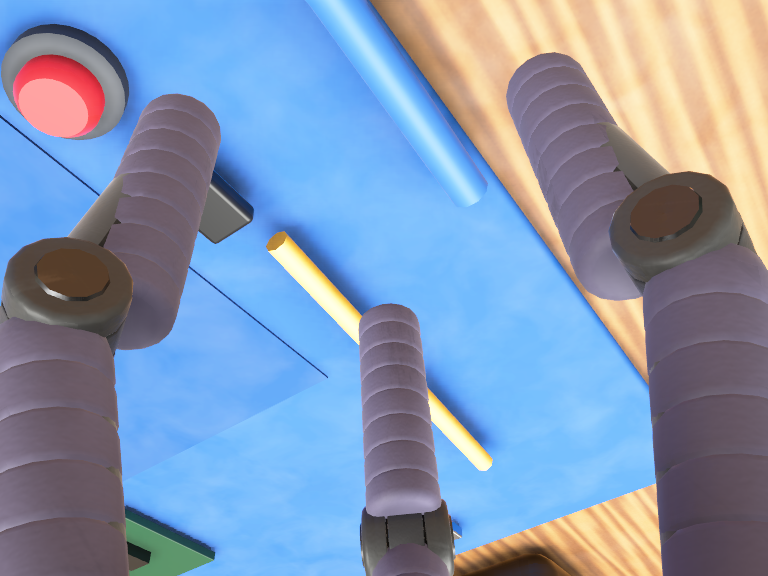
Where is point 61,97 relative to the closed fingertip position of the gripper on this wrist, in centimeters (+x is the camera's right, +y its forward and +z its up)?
(-13.5, 17.0, 6.9)

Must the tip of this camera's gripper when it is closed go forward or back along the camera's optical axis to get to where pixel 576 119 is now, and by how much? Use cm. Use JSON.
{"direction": "back", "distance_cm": 2.7}

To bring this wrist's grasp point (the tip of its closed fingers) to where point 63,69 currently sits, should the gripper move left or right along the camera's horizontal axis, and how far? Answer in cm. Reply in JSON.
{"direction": "left", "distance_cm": 13.2}

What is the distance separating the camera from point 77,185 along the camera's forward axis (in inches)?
14.13

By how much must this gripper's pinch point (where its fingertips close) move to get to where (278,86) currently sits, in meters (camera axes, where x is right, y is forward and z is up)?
(-0.047, 0.200, 0.082)

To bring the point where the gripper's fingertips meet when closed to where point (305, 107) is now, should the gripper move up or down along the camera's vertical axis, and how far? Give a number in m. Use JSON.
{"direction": "up", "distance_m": 0.074}

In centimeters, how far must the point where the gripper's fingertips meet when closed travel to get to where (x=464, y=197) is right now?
21.7

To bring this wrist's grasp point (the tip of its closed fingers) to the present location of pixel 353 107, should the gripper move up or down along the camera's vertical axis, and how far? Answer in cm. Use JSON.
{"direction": "up", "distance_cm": 7.5}

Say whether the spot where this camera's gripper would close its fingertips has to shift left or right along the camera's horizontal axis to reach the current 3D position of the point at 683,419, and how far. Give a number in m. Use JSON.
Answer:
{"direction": "right", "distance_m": 0.030}

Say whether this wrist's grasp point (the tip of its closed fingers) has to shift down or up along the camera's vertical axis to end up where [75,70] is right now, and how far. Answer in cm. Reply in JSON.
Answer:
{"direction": "up", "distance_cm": 8.0}

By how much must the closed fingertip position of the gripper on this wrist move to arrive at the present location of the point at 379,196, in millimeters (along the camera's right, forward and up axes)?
(-1, 247, 37)

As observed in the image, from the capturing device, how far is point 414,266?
1.353 ft

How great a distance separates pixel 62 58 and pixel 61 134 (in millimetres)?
32

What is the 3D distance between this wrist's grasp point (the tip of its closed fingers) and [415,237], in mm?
269

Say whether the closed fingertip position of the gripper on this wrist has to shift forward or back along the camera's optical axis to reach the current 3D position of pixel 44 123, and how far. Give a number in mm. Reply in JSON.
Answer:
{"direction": "forward", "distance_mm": 178}

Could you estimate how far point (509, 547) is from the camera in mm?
690

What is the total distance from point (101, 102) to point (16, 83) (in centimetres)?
3.4

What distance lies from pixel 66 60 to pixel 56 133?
0.03m

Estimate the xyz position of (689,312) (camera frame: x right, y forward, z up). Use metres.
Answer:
(0.031, 0.072, -0.002)

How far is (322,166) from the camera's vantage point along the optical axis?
0.36 m
